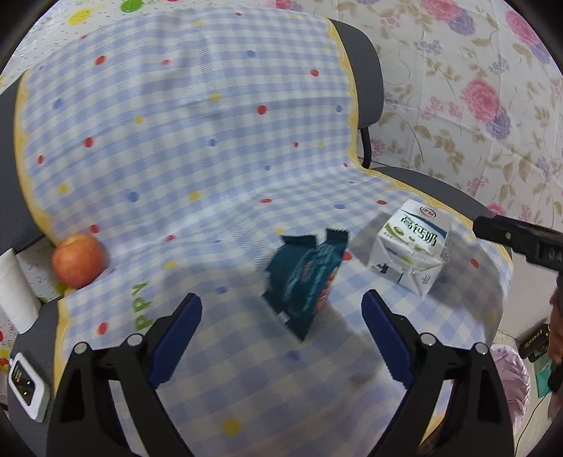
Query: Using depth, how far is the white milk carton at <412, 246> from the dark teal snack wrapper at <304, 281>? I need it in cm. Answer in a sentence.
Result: The Euclidean distance from the white milk carton at <412, 246> to the dark teal snack wrapper at <304, 281> measures 10.9 centimetres.
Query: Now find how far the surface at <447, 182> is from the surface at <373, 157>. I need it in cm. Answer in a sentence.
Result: The Euclidean distance from the surface at <373, 157> to the surface at <447, 182> measures 23.4 centimetres.
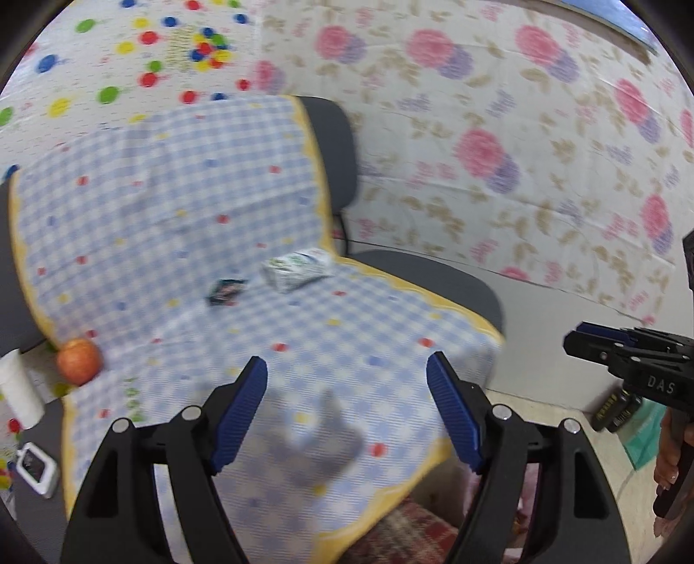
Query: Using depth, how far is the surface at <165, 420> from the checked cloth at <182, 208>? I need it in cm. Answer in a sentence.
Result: The Euclidean distance from the surface at <165, 420> to the checked cloth at <182, 208> measures 30.3 centimetres.
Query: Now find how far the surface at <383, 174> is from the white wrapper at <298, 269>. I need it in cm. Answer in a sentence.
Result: The Euclidean distance from the white wrapper at <298, 269> to the surface at <383, 174> measures 34.5 centimetres.
